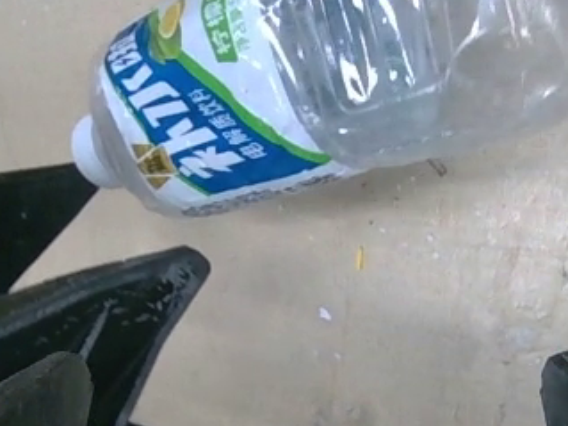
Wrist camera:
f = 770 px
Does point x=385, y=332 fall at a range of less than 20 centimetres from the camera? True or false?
false
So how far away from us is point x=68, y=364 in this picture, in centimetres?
14.1 centimetres
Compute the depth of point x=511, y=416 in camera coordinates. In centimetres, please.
25.9 centimetres
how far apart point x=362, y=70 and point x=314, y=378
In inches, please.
6.8 inches
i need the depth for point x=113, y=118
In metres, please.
0.232 metres
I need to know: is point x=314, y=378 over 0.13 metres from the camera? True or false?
true
